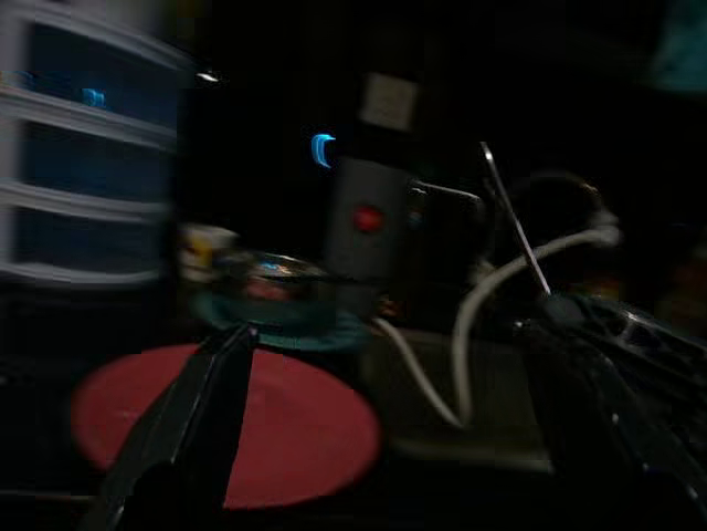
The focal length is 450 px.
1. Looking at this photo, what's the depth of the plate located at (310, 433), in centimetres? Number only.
36.4
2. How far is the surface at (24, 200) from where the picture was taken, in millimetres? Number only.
515
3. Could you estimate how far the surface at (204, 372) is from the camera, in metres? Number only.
0.081
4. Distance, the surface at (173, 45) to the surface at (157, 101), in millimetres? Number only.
75
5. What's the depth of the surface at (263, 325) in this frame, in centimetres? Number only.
52.7
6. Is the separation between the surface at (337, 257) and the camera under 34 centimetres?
No.
